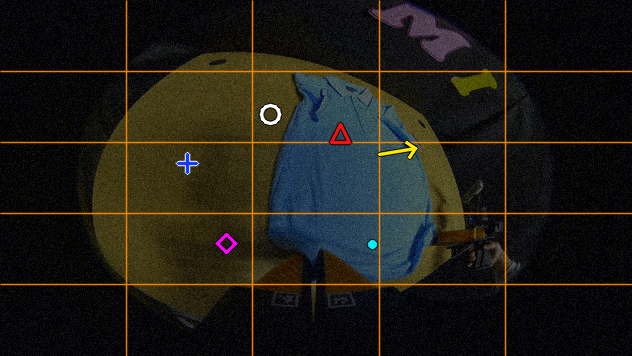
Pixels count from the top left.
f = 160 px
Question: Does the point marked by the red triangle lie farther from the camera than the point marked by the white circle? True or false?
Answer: true

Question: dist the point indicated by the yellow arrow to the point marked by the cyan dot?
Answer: I get 0.327 m.

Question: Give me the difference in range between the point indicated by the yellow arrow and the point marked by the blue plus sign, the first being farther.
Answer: 0.207 m behind.

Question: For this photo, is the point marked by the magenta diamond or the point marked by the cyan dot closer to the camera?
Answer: The point marked by the magenta diamond is closest.

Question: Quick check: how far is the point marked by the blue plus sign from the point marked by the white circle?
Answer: They're about 0.168 m apart.

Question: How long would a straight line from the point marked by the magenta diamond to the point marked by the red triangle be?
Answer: They're about 0.280 m apart.

